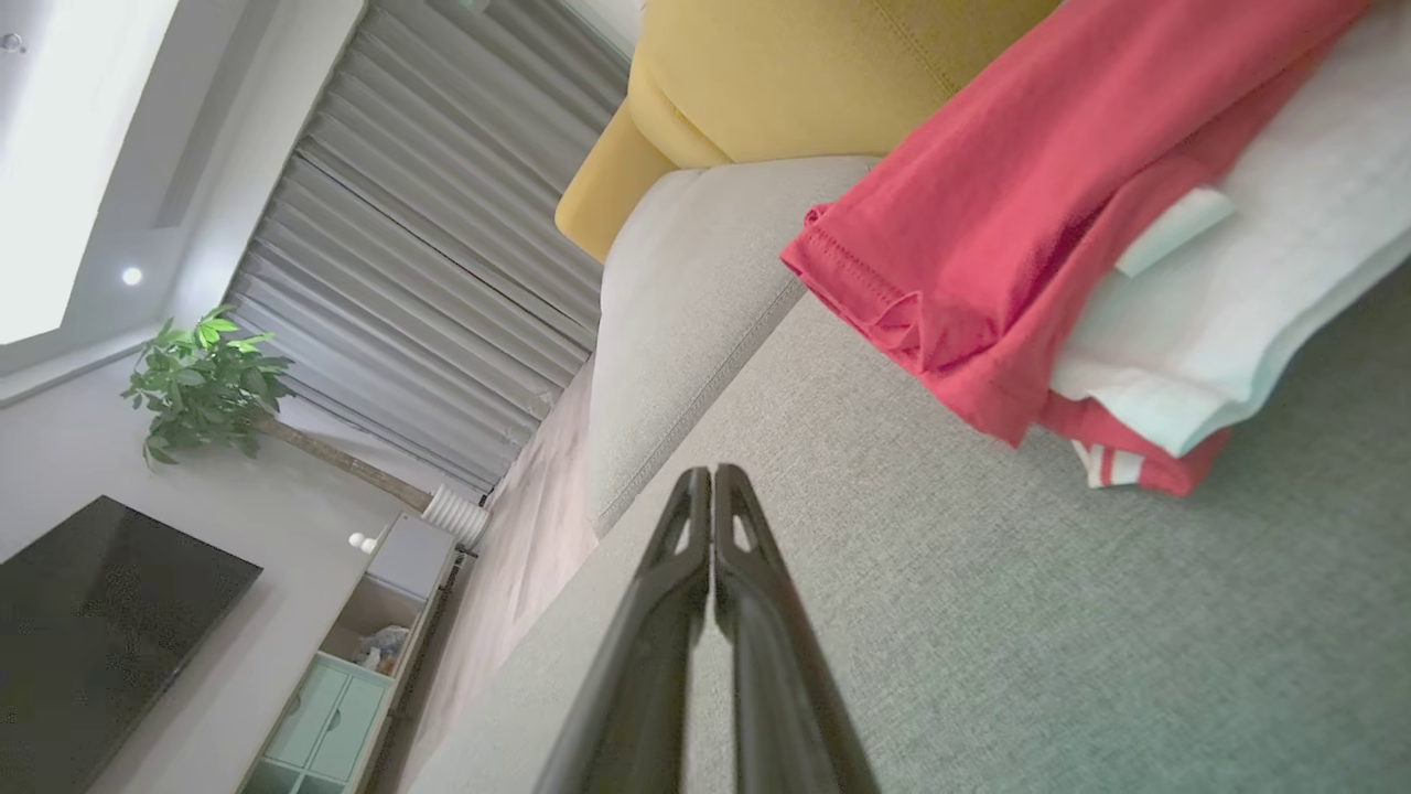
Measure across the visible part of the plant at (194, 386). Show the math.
Actual size: about 77.9 cm
Edges: (122, 395), (281, 376)
Apparent size = sqrt((281 - 122)^2 + (395 - 376)^2) = 160 px
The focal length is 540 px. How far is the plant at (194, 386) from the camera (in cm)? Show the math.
Depth = focal length * actual size / apparent size = 540 * 77.9 / 160 = 262.9 cm
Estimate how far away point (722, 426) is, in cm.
36.9
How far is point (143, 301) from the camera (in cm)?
294.5
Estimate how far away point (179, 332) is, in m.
2.632
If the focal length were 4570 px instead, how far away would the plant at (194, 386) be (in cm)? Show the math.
Depth = focal length * actual size / apparent size = 4570 * 77.9 / 160 = 2225.0 cm
